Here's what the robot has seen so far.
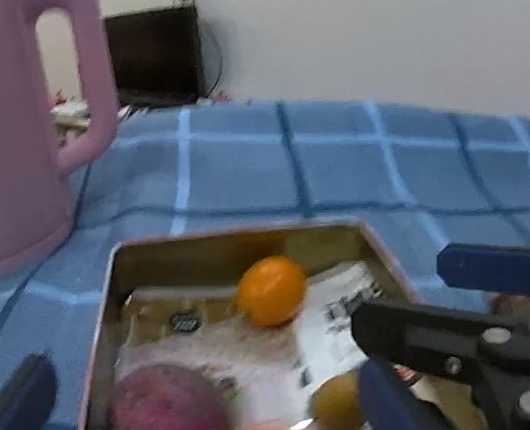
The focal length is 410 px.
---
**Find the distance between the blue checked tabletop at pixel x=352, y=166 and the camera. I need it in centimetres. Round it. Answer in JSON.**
{"estimate_cm": 40}

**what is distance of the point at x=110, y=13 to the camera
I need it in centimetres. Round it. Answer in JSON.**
{"estimate_cm": 207}

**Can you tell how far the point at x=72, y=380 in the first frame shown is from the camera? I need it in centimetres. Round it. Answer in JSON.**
{"estimate_cm": 18}

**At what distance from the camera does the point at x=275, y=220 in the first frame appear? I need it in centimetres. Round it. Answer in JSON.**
{"estimate_cm": 34}

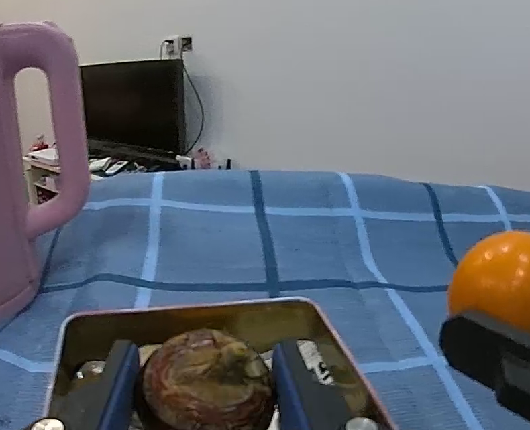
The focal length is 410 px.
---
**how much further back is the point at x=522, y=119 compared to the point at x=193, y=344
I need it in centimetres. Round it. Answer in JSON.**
{"estimate_cm": 105}

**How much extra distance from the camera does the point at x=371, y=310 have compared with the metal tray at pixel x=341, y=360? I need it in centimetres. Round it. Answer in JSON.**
{"estimate_cm": 11}

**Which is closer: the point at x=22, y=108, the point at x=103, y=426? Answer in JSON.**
{"estimate": "point at x=103, y=426"}

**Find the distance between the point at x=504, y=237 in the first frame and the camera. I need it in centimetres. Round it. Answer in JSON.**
{"estimate_cm": 33}

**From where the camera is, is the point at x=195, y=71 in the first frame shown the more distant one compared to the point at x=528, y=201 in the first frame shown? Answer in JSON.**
{"estimate": true}

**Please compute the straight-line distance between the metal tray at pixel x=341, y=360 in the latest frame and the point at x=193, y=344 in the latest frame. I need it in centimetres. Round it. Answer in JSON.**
{"estimate_cm": 12}

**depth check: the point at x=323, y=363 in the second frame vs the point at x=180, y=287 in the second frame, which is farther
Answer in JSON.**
{"estimate": "point at x=180, y=287 in the second frame"}

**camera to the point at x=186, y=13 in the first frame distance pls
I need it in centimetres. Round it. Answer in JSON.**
{"estimate_cm": 163}

